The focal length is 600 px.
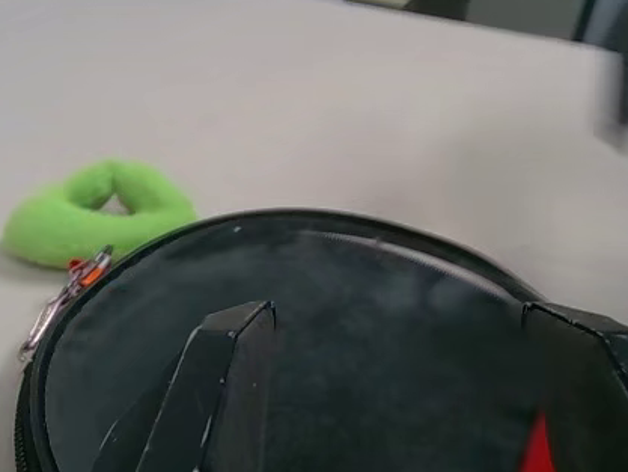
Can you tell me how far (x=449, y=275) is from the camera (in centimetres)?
26.1

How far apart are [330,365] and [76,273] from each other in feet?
0.34

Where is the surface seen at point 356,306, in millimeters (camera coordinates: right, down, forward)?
(17, 29, 239)

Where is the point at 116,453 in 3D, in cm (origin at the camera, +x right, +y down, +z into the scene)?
(-2.1, 2.3, 6.4)

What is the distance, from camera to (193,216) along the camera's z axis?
268mm

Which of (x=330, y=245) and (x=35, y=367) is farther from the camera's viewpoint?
(x=330, y=245)

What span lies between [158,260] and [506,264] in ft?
0.53

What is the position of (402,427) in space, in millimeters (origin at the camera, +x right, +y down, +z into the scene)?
(30, 65, 197)

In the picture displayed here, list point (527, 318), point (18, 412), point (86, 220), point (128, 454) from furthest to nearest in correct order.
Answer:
point (86, 220)
point (18, 412)
point (527, 318)
point (128, 454)

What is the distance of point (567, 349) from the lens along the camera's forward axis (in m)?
0.08

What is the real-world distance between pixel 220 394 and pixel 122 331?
157mm

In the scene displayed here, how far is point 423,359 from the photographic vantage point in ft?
0.73

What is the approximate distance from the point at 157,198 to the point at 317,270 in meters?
0.08

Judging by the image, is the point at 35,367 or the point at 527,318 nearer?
the point at 527,318

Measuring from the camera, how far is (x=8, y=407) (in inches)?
7.52

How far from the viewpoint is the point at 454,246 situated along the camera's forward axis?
268 mm

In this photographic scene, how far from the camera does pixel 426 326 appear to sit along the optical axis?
0.24 meters

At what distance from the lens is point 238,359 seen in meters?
0.08

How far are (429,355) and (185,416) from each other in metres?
0.17

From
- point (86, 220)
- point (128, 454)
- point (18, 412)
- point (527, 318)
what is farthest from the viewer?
point (86, 220)

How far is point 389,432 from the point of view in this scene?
19.4 cm

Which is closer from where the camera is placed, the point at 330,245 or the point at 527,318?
the point at 527,318

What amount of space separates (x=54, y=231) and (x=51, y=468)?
4.25 inches
